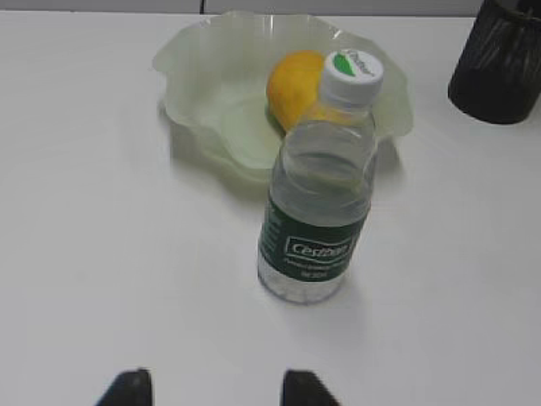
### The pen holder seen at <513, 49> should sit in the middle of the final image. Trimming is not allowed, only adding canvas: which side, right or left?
right

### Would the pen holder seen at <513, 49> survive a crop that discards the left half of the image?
yes

